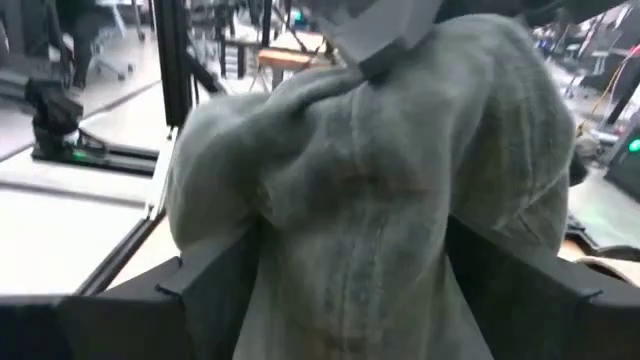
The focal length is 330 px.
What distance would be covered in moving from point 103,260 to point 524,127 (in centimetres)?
48.2

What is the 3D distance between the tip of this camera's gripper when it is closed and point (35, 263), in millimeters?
477

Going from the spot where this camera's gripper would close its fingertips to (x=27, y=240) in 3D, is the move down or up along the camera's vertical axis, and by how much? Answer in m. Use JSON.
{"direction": "down", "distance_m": 0.064}

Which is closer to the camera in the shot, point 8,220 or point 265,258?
point 265,258

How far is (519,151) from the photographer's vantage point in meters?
0.087

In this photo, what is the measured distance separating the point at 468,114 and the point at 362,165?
0.094 feet

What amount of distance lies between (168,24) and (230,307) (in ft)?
1.575

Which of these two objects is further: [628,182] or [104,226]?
[628,182]

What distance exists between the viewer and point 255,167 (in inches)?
3.49

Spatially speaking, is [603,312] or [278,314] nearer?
[603,312]

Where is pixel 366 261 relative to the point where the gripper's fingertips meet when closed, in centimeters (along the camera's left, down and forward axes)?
(-0.1, 0.2, -2.8)

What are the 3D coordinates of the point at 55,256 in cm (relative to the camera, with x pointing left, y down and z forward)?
(34.4, 10.0, 41.4)

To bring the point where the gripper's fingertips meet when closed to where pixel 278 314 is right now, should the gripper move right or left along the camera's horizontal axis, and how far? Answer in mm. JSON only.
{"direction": "left", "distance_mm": 23}

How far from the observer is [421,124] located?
7.3 cm

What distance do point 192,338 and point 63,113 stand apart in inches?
25.90

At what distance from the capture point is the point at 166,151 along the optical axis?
1.733ft

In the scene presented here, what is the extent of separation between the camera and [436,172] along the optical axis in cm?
7.6

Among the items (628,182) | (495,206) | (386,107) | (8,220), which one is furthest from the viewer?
(628,182)

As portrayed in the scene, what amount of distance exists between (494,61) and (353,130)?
40mm

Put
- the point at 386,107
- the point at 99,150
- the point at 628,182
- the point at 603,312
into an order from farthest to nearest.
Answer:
the point at 628,182, the point at 99,150, the point at 386,107, the point at 603,312

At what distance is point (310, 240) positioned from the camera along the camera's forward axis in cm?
8.7

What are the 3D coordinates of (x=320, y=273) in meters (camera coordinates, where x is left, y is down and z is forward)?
(0.000, 0.025, 0.085)

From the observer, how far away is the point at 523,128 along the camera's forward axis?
0.277ft

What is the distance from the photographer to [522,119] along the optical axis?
0.084 meters

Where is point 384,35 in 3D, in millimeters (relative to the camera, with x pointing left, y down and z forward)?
(-14, -30, 67)

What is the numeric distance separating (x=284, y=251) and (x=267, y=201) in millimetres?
15

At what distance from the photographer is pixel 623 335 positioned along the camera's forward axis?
48 mm
